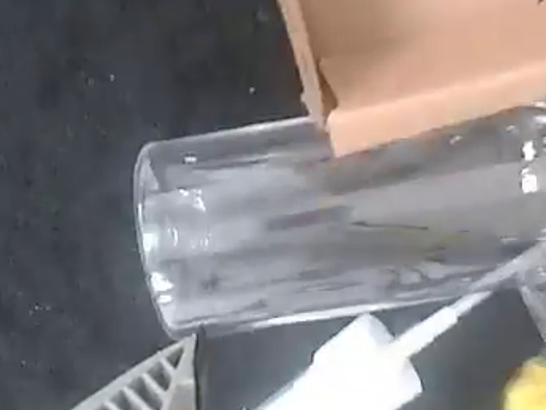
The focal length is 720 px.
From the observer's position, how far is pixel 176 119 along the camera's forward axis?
0.564 feet

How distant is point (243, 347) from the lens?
0.618ft

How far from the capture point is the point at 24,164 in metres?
0.18

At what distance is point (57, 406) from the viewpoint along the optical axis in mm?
195

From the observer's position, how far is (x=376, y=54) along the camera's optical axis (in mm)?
154

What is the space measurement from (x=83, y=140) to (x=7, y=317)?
52mm

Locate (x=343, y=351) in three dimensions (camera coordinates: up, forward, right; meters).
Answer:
(-0.036, 0.175, 0.017)

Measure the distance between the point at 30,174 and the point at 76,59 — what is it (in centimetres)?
3.0

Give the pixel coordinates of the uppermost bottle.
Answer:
[373,210]

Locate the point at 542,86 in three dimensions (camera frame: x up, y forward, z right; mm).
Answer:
(19, 119, 44)

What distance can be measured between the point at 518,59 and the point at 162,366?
0.258 feet

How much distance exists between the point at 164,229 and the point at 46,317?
0.221 feet

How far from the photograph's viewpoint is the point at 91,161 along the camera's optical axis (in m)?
0.17

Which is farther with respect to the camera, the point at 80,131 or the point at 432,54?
the point at 80,131

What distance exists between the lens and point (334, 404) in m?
0.17

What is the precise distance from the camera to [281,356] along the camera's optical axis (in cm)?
18.8

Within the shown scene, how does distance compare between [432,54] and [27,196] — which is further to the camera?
[27,196]
